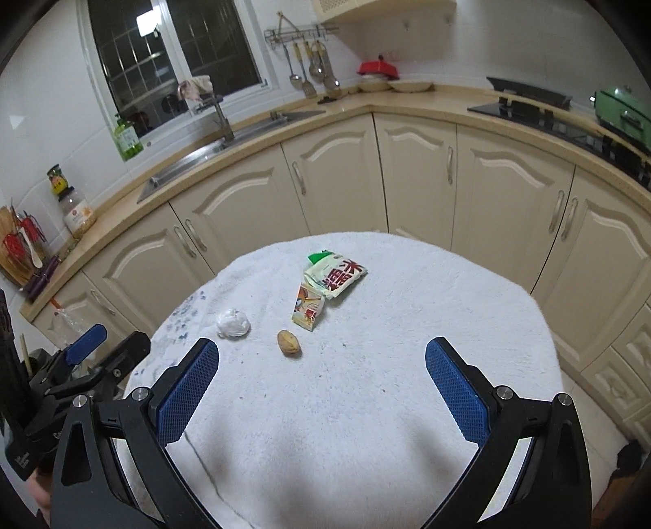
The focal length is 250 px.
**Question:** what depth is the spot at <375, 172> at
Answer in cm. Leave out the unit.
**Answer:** 106.5

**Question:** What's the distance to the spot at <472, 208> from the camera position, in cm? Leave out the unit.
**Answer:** 76.0

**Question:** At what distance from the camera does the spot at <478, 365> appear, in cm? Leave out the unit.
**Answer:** 20.0

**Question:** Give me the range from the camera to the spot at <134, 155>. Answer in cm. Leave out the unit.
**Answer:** 93.7

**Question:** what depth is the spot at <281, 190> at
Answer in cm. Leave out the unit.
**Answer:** 89.8

